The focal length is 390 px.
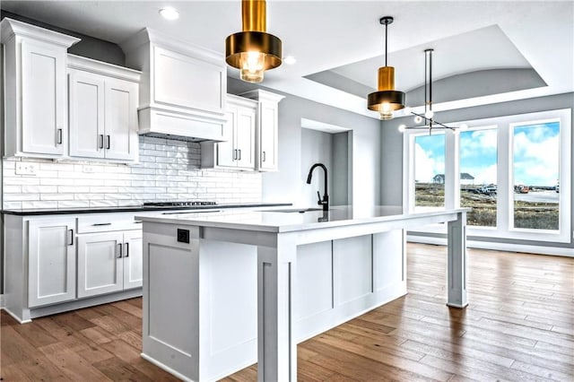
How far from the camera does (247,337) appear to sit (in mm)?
2236

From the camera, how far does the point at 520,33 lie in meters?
3.78

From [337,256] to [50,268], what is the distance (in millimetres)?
2306

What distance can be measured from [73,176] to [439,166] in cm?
638

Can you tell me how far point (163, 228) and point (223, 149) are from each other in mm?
2713

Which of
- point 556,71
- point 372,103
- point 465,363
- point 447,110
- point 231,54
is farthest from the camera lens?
point 447,110

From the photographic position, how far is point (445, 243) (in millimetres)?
7277

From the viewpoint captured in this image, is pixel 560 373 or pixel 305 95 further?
pixel 305 95

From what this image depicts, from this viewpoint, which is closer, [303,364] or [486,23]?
[303,364]

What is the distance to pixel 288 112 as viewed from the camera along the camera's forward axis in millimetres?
6051

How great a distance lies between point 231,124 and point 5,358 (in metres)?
3.29

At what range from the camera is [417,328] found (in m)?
2.83

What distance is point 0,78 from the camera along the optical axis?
3.36 meters

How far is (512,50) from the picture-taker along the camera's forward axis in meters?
5.29

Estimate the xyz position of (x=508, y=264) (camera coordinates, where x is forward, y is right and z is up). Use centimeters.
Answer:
(538, 307, -101)

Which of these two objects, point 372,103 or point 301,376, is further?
point 372,103

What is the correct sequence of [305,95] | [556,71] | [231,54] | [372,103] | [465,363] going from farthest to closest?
[305,95], [556,71], [372,103], [465,363], [231,54]

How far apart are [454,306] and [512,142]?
4.47m

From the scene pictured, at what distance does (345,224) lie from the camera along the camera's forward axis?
2002 millimetres

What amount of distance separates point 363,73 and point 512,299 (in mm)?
4055

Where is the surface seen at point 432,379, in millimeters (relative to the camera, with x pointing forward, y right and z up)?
(2049, 771, -999)

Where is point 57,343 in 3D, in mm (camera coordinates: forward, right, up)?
(2568, -1520, -1014)

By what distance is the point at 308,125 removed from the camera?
6.95 m
